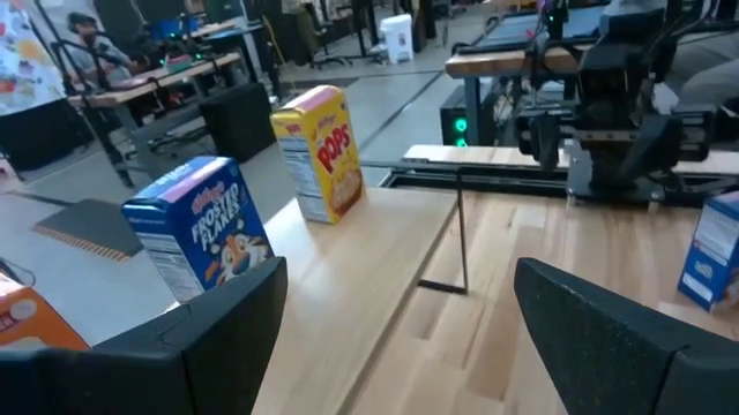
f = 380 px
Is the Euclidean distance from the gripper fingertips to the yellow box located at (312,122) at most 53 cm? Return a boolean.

true

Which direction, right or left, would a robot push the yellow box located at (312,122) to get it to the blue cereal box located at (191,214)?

left

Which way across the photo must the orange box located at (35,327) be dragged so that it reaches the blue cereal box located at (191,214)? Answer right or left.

right

